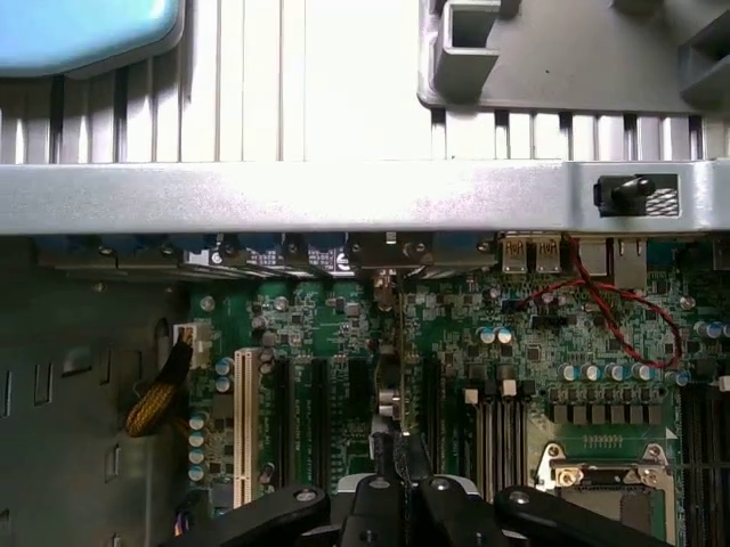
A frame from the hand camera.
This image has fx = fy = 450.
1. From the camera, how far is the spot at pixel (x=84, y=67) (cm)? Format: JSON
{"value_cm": 25.0}
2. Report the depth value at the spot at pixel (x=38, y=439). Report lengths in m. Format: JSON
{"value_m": 0.148}
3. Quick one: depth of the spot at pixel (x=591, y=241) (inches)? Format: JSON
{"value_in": 8.9}
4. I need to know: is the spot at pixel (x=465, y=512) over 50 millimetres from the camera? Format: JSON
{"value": true}
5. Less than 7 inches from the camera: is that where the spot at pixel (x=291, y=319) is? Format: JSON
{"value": false}
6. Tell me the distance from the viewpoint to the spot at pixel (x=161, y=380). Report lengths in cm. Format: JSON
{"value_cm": 18.8}
